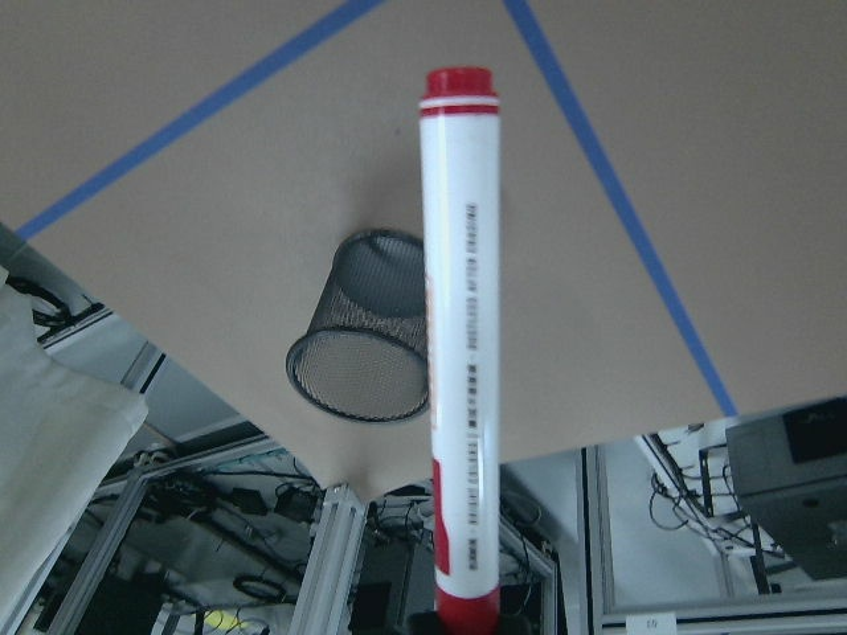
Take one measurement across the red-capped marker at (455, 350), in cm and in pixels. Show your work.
Real size: about 1.4 cm
Edge pixels: (428, 350), (499, 350)
Apparent size = 499 - 428 = 71 px
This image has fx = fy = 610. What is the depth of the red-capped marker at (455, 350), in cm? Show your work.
Distance = focal length * real size / apparent size = 610 * 1.4 / 71 = 12.0 cm
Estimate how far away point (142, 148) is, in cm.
39.1
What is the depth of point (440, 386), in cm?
12.2
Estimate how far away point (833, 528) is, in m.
1.423
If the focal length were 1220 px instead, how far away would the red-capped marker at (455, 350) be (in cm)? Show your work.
Distance = focal length * real size / apparent size = 1220 * 1.4 / 71 = 24.1 cm
